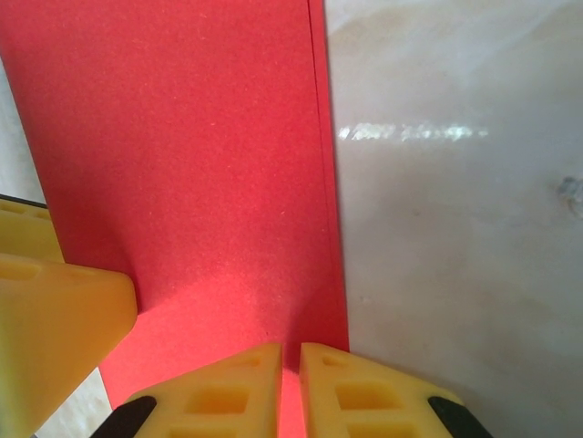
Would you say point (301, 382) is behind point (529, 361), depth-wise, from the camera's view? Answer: Yes
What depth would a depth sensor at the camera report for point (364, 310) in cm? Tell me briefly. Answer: The distance between the lens and point (364, 310) is 7.8 centimetres.
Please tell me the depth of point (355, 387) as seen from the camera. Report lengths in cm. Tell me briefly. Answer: Point (355, 387) lies at roughly 7.0 centimetres from the camera.
